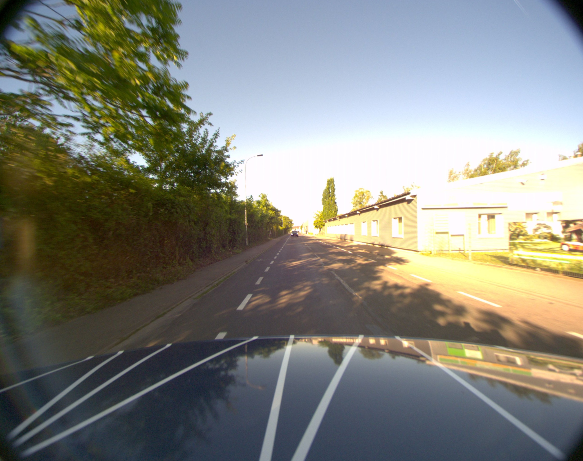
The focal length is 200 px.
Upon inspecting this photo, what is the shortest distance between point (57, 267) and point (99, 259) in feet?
2.32

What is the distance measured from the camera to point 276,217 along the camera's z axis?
124 ft

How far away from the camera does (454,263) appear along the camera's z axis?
31.5 ft

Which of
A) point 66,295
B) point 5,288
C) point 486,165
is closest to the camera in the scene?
point 5,288

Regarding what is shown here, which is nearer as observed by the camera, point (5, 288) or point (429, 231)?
point (5, 288)

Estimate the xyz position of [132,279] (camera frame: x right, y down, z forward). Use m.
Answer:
(-4.41, 1.29, 5.63)

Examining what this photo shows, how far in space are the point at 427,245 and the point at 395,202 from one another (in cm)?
417

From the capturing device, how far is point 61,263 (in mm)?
3960

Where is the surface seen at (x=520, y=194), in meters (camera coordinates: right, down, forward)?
(13.52, -2.28, 12.14)

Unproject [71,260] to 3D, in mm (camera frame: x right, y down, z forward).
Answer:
(-4540, 573, 4206)

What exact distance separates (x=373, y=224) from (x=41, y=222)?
65.3 ft

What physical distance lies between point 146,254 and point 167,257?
2.98 ft

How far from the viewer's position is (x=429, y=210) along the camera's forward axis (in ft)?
39.8

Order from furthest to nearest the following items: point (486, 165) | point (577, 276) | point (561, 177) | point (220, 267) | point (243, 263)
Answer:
point (486, 165) > point (561, 177) > point (243, 263) > point (220, 267) > point (577, 276)

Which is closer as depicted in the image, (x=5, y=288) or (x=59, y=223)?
(x=5, y=288)

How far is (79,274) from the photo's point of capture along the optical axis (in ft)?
13.3

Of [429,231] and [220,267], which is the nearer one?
[220,267]

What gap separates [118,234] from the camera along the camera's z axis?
524 centimetres

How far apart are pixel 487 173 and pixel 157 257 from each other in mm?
71471

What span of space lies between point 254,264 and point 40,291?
769 centimetres

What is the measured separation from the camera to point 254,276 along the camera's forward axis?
308 inches

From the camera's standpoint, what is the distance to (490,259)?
9.63 meters

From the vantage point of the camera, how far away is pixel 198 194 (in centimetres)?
996
